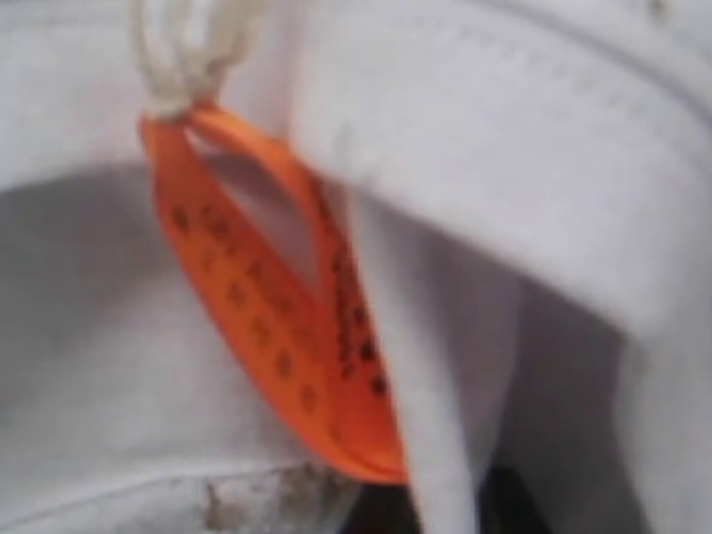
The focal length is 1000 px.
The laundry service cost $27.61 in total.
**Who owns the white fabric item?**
I can't tell from the photo who owns it.

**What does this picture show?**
It is a blurry close-up of white stitched fabric with some brownish stains and a looped orange strip with dark markings, held by pale string.

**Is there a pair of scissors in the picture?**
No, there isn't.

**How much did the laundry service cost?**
The laundry service cost $27.61.

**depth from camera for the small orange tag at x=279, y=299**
11.0 cm

